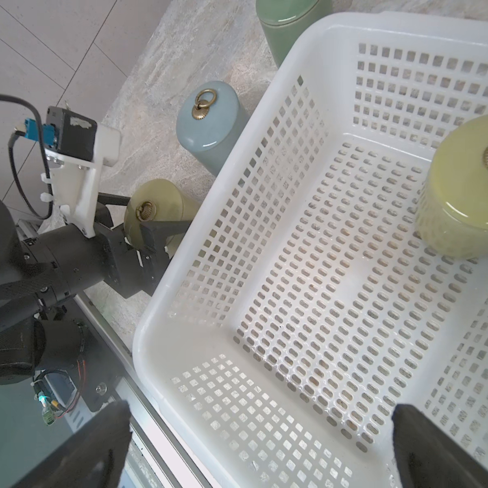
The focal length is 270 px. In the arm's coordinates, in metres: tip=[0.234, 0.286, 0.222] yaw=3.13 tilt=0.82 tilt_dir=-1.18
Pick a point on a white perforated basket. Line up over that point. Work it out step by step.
White perforated basket: pixel (176, 262)
Going straight down, the gripper lands at: (340, 363)
Error right in the picture ≈ -0.132 m
Error up in the picture ≈ 0.086 m
Picture right, in the arm's axes = (cos(yaw), sin(yaw)) = (cos(3.13), sin(3.13)) = (-1.000, 0.012)
Picture up, in the arm's axes = (-sin(yaw), cos(yaw)) = (-0.012, -1.000)
Move = error right × picture right + error up × picture up = -0.132 × (-1.000, 0.012) + 0.086 × (-0.012, -1.000) = (0.131, -0.088) m
New position = tip + move = (0.234, 0.286) + (0.131, -0.088) = (0.365, 0.198) m
Distance to move = √(0.131² + (-0.088)²) = 0.158 m
Already lined up (within 0.02 m)? 0.158 ≥ 0.02, so no
